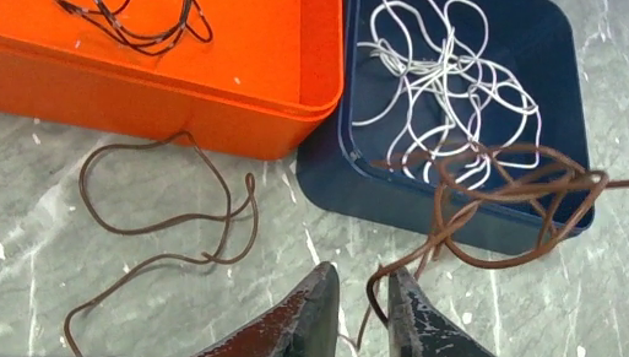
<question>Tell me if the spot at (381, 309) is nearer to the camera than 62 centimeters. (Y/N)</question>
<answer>Y</answer>
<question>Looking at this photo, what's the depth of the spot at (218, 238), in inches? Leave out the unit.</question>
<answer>10.7</answer>
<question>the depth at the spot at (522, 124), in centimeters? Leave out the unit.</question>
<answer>36.9</answer>
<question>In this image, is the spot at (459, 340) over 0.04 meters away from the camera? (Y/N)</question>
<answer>Y</answer>
